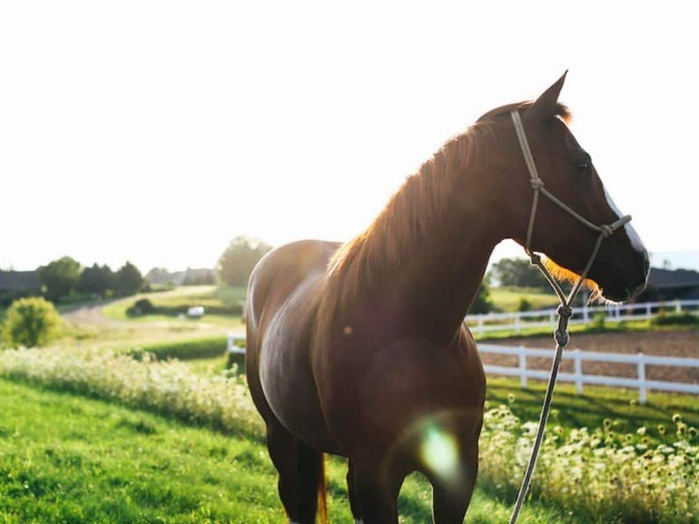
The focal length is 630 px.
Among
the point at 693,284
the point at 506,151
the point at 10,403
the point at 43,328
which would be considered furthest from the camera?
the point at 693,284

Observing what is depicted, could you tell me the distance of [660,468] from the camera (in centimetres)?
544

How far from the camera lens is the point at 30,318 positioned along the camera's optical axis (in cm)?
2662

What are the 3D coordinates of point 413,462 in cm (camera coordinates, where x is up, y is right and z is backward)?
(-82, 26, -258)

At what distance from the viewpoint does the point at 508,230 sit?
2.37 meters

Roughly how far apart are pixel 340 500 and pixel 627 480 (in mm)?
2584

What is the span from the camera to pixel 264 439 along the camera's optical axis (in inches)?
352

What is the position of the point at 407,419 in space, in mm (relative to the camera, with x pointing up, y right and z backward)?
(-615, 228, -2471)

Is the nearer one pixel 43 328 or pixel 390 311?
pixel 390 311

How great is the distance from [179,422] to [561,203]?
352 inches

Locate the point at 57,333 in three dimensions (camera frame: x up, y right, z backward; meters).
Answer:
(-3.15, -12.82, -27.91)

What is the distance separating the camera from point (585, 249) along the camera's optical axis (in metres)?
2.30

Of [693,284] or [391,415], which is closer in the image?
[391,415]

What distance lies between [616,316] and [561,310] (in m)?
25.4

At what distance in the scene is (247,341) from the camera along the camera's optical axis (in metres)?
4.32

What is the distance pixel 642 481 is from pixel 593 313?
76.4 ft

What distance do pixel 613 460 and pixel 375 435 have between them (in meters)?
4.09

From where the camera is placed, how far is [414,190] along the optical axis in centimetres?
245

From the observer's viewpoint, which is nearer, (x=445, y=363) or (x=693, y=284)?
(x=445, y=363)

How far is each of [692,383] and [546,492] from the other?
8.38 metres

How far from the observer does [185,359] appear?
22.9 metres

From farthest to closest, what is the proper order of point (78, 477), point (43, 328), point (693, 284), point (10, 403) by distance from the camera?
point (693, 284)
point (43, 328)
point (10, 403)
point (78, 477)

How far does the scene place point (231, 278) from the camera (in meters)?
57.0
